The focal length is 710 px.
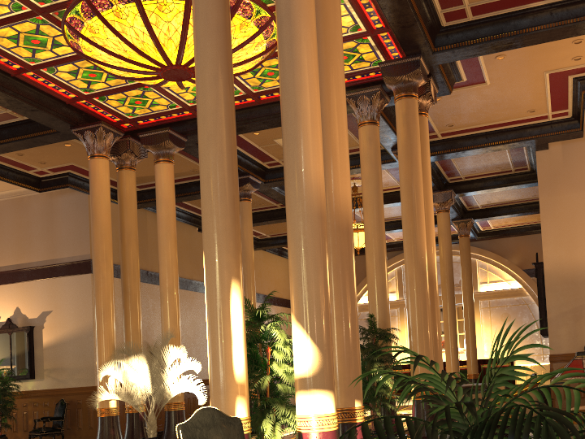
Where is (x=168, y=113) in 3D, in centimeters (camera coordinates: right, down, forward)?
(-225, -187, 1344)

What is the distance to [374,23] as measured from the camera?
10.6 meters

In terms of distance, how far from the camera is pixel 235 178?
21.7 ft

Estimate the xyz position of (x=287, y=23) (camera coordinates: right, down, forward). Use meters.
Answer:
(-0.06, -1.66, 6.51)

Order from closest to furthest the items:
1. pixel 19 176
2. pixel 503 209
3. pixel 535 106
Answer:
1. pixel 535 106
2. pixel 19 176
3. pixel 503 209

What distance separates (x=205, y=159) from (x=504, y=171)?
1362cm

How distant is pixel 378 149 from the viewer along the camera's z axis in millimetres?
12075

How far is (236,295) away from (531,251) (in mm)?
22173

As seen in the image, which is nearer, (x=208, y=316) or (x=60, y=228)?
(x=208, y=316)

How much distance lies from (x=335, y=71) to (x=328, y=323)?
2621 mm

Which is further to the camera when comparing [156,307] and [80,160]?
[156,307]

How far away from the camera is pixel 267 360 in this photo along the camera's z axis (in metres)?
6.77

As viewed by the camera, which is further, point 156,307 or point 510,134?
point 156,307

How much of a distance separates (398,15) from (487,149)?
21.9 ft

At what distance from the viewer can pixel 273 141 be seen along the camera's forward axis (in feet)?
50.4

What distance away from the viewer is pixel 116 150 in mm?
13757

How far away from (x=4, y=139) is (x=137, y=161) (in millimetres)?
2410

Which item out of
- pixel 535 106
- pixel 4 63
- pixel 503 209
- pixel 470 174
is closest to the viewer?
pixel 4 63

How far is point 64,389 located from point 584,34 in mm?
13215

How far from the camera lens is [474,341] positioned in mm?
21947

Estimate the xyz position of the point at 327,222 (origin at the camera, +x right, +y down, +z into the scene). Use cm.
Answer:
(34, 3, 692)

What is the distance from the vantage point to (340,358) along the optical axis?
21.7ft

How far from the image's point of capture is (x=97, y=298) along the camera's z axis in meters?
12.5
